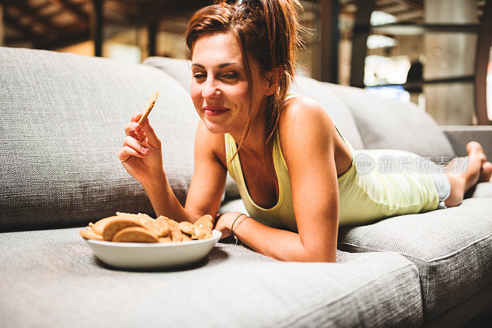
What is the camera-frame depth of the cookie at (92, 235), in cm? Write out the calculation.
Edges: (79, 233), (102, 236)
True size parallel to the image plane ≈ 3.9 cm
Apparent size = sqrt((102 - 79)^2 + (236 - 233)^2) = 23 px
Focal length ≈ 390 px
Depth = focal length * true size / apparent size = 390 * 3.9 / 23 = 66.1 cm
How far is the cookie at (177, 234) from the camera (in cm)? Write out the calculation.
Edges: (176, 227), (176, 241)
True size parallel to the image plane ≈ 2.5 cm
Apparent size = 241 - 227 = 14 px
Depth = focal length * true size / apparent size = 390 * 2.5 / 14 = 69.6 cm
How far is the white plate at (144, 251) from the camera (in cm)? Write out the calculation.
Edges: (89, 247), (220, 237)
True size parallel to the image plane ≈ 20.9 cm
Apparent size = sqrt((220 - 89)^2 + (247 - 237)^2) = 131 px
Depth = focal length * true size / apparent size = 390 * 20.9 / 131 = 62.2 cm
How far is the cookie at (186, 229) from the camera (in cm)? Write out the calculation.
Edges: (178, 224), (194, 231)
True size parallel to the image plane ≈ 3.1 cm
Apparent size = sqrt((194 - 178)^2 + (231 - 224)^2) = 17 px
Depth = focal length * true size / apparent size = 390 * 3.1 / 17 = 71.1 cm
